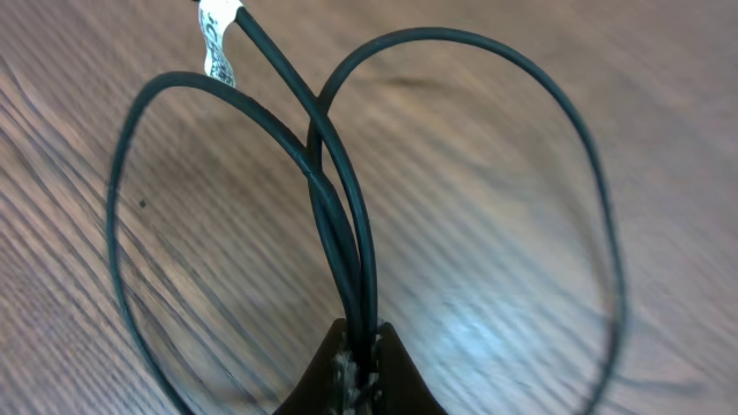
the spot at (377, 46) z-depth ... 16.8 centimetres
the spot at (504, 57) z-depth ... 17.1 centimetres
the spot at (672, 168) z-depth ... 16.6 centimetres
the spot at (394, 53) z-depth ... 16.9 centimetres
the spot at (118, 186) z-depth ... 15.3 centimetres
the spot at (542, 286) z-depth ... 15.5 centimetres
